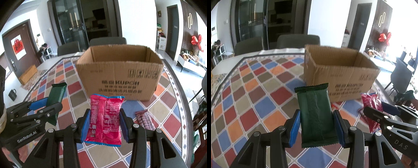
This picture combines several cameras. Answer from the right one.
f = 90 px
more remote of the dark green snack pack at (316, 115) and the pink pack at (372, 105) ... The pink pack.
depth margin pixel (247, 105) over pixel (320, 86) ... 11.6cm.
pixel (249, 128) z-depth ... 19.0cm.
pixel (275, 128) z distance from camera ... 21.1cm.
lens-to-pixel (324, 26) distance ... 115.7cm.
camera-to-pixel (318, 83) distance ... 21.3cm.
